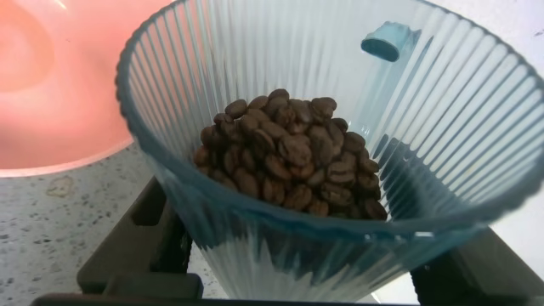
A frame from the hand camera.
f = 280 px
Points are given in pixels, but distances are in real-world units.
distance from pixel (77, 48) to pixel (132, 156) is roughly 77 mm
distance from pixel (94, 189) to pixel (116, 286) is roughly 146 mm
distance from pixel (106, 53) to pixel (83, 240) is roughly 117 mm
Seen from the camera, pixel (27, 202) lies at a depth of 154 mm.
